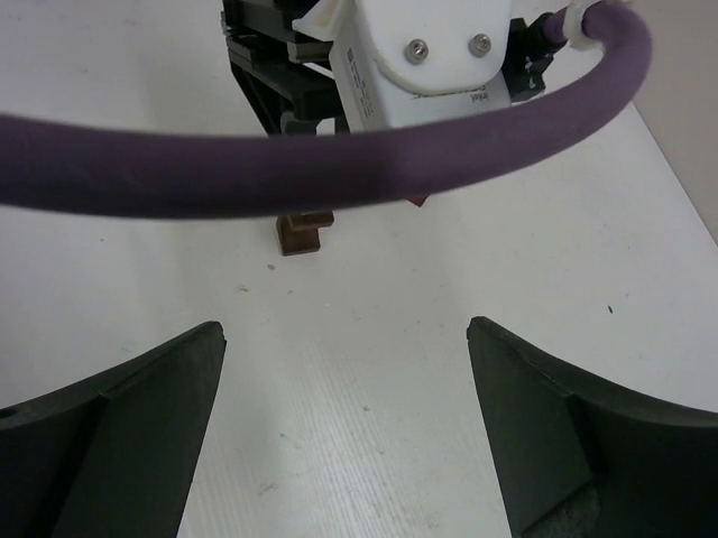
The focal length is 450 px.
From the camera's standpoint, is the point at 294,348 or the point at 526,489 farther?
the point at 294,348

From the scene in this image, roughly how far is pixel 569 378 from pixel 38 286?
329mm

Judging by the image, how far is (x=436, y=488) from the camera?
0.322m

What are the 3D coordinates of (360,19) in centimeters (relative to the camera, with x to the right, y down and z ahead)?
(0.0, -6.5, 11.3)

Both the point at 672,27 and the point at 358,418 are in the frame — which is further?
the point at 672,27

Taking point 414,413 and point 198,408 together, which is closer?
point 198,408

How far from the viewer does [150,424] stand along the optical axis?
0.325 ft

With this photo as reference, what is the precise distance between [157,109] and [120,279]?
14.7cm

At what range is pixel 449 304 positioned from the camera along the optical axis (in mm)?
376

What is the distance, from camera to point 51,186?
4.5 cm

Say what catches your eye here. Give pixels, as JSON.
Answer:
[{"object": "block", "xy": [305, 233]}]

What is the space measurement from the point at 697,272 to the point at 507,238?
0.231 metres

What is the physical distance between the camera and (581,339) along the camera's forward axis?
0.402m

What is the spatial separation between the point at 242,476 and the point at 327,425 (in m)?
0.065

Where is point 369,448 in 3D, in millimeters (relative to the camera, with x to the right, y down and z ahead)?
(6, 127, 318)

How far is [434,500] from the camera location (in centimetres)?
31.9

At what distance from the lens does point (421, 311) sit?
0.366 metres

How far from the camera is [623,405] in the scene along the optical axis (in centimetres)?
7.4
